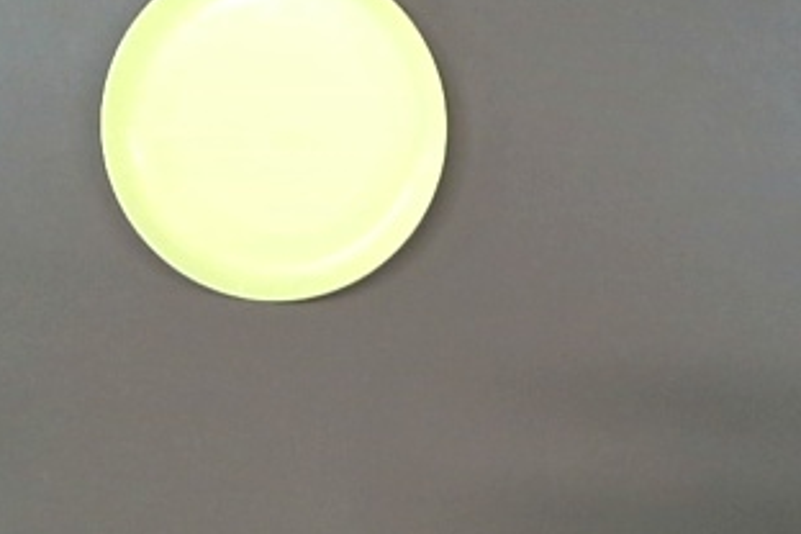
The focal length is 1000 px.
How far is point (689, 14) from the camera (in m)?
0.53
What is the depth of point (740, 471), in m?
0.56
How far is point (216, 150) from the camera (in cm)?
54.1
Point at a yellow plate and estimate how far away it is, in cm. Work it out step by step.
Pixel: (275, 119)
Opposite edges: (101, 125), (445, 125)
Apparent size = 445 - 101 = 344 px
True size ≈ 18.4 cm
Depth = focal length × true size / apparent size = 1000 × 18.4 / 344 = 53.5 cm
